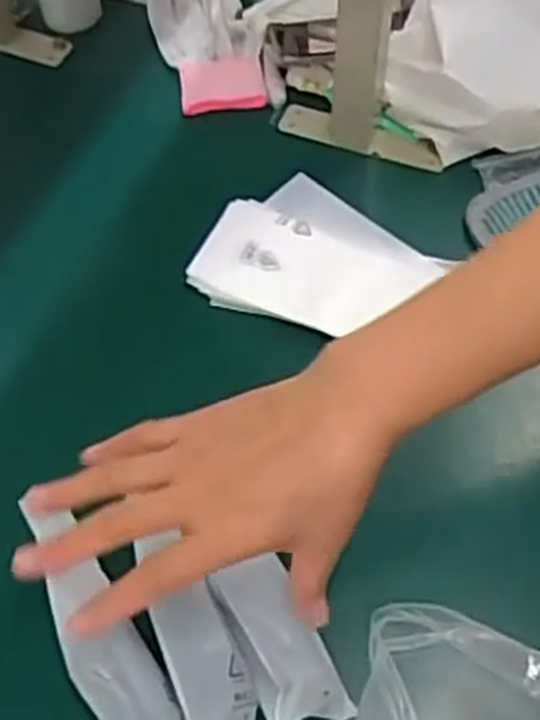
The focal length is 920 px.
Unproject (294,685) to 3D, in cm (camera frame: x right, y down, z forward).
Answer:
(1.1, 15.7, 45.7)

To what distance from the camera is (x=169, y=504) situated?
42.9 centimetres

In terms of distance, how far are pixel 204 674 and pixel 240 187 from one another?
378 millimetres

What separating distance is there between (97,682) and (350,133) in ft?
1.422

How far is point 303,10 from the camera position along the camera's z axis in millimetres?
765

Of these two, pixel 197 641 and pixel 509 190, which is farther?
pixel 509 190

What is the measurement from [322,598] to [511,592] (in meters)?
0.122

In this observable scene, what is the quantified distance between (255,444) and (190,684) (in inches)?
5.23

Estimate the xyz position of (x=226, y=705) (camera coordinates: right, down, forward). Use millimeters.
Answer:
(-21, 169, 463)

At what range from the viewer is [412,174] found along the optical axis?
67.9 cm

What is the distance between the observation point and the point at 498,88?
630mm

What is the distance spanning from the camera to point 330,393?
0.413 meters

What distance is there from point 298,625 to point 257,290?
23.3 cm

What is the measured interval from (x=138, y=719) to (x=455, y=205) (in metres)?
0.401

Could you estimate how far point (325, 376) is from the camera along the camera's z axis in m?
0.419

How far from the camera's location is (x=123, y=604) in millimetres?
428

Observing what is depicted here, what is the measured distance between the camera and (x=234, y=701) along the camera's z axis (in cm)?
46.4

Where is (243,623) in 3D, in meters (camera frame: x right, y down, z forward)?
(-0.014, 0.135, 0.484)

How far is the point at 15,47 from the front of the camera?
30.46 inches
